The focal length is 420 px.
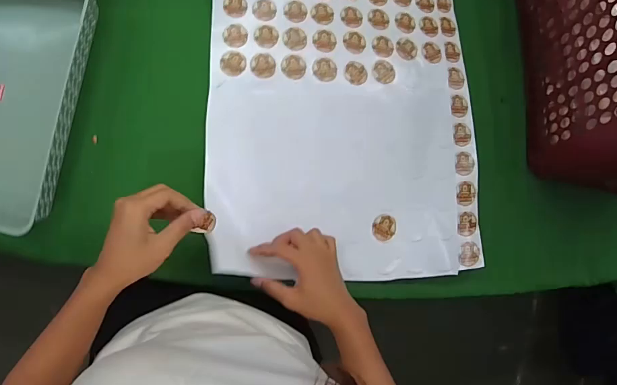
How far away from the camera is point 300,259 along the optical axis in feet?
1.464

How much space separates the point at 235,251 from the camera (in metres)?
0.443

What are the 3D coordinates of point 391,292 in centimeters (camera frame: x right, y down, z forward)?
(11.0, 12.7, 51.3)

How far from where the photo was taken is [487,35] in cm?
54.7

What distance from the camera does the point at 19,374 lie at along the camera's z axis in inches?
10.98

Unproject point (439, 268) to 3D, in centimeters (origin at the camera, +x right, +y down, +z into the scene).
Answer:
(16.4, 9.5, 48.8)

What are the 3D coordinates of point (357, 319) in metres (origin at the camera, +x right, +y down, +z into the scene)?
(0.056, 0.131, 0.416)

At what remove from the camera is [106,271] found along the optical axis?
318mm

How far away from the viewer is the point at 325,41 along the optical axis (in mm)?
501

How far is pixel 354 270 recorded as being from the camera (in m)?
0.488

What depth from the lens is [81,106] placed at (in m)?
0.435

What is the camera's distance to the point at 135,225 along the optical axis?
1.090ft
